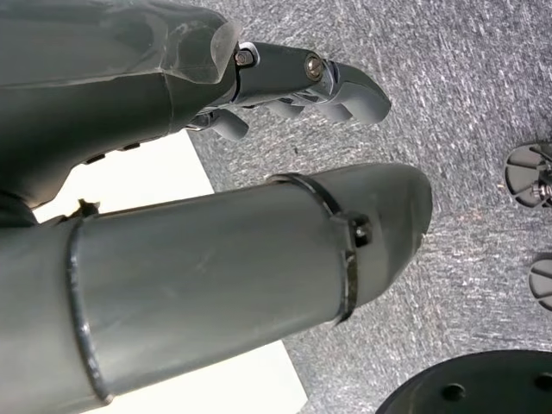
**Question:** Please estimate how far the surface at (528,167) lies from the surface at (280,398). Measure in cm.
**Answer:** 99.7

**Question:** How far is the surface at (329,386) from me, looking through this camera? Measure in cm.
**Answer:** 111.2

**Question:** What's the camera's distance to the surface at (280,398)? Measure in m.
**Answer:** 1.165

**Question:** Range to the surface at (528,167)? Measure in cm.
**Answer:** 49.7

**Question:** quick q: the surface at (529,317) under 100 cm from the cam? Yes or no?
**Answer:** yes

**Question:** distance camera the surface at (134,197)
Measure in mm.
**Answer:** 920

